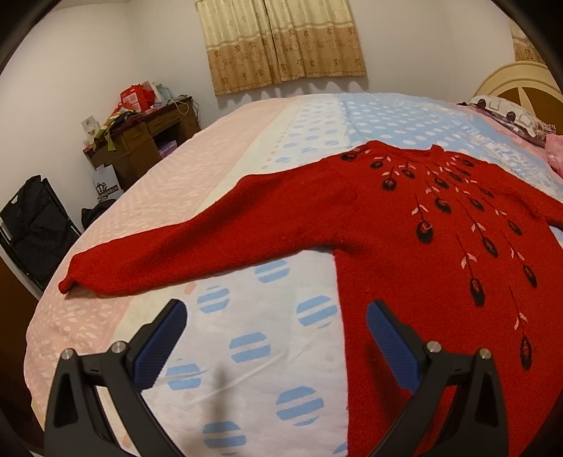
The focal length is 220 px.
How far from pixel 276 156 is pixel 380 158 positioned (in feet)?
0.65

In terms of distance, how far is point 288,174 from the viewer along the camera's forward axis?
1.024 ft

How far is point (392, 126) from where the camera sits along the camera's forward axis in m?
0.45

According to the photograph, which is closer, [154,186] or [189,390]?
[189,390]

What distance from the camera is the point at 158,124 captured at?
1553 mm

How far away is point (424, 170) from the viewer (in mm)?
266

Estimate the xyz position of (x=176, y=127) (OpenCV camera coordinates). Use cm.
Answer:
(-103.2, -116.9, 184.9)

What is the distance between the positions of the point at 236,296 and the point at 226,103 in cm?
244.3

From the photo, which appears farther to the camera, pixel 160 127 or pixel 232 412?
pixel 160 127

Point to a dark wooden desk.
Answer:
(140, 144)

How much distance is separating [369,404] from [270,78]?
230.9 cm

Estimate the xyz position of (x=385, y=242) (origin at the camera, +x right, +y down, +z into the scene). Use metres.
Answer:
(0.103, 0.002, 0.183)

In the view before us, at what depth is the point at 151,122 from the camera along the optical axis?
1462 millimetres

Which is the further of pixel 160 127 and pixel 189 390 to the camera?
pixel 160 127

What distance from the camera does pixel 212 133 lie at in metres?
0.67

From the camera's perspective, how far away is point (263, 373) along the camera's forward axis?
0.13 meters

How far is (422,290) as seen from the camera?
0.14 m

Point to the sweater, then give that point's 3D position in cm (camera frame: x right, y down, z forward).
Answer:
[404, 229], at (13.0, -1.1, 18.9)

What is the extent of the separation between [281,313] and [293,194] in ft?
0.53
